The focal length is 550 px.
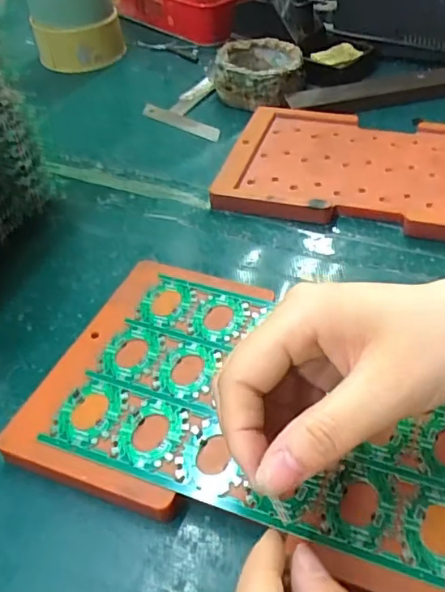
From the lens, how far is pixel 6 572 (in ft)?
0.82

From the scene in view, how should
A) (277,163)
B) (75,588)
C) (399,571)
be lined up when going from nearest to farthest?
(399,571) → (75,588) → (277,163)

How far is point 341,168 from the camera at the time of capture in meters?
0.42

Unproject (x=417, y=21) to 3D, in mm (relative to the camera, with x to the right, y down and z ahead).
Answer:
(198, -281, 525)

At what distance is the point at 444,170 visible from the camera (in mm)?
411

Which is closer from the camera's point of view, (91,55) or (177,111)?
(177,111)

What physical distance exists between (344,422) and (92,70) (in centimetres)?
52.6

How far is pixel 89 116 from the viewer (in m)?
0.53

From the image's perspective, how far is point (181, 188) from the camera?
43.9cm

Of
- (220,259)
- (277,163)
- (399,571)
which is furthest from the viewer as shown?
(277,163)

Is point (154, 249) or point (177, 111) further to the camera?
point (177, 111)

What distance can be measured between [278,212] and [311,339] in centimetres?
21.2

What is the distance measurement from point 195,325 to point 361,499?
0.430 ft

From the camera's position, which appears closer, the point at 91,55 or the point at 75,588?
the point at 75,588

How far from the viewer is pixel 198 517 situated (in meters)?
0.26

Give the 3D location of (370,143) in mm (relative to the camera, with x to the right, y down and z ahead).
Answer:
(124, -128, 442)

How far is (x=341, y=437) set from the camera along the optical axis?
186mm

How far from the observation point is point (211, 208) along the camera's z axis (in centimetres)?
41.8

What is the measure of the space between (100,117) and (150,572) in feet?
1.36

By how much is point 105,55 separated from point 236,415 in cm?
50.4

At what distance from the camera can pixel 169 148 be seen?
19.04 inches

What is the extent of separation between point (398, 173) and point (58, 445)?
1.003 ft

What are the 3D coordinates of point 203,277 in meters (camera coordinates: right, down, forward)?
(-0.011, -0.012, 0.344)
